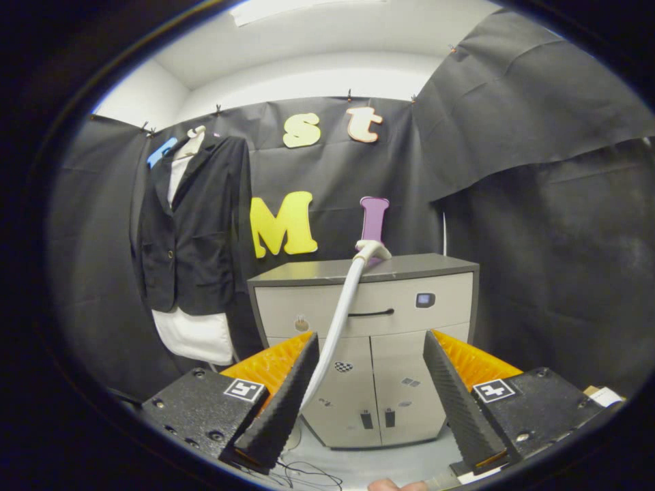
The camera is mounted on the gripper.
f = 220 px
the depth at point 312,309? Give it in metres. Somewhere near 0.460m.
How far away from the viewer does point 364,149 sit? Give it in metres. The camera is 1.005m from point 364,149.
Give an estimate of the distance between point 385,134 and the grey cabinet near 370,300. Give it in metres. Estimated: 1.000m.
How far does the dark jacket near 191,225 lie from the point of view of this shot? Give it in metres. The camera is 0.553m from the dark jacket near 191,225.
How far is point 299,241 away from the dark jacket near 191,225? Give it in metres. About 0.539m, straight-line.
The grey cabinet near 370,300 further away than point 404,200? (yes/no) no
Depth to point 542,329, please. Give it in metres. Depth: 0.342m.
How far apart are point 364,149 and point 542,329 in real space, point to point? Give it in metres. 1.153m
